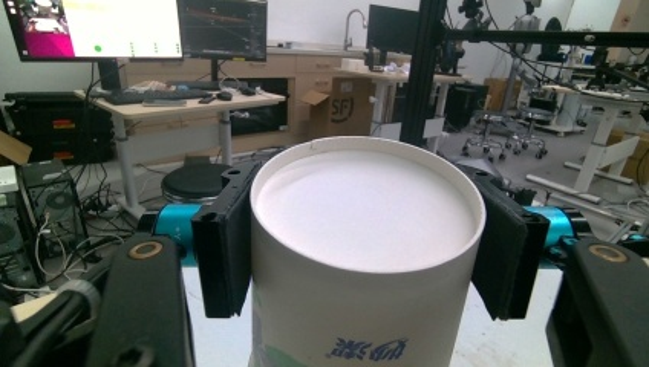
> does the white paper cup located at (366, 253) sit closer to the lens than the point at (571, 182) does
Yes.
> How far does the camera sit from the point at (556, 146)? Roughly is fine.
366cm.
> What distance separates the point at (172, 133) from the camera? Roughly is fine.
182cm.
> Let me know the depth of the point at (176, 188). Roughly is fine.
115cm.
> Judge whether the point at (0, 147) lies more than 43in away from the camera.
Yes.
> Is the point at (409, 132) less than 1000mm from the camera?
No.
